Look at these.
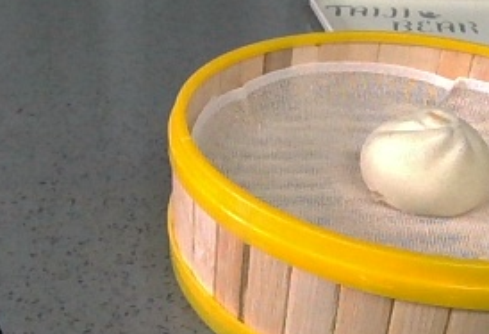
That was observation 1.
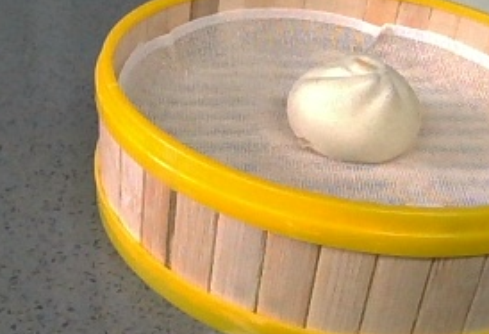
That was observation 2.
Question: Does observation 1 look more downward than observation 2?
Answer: No

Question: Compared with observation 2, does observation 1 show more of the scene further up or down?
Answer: Up

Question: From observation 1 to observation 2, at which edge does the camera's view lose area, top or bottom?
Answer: Top

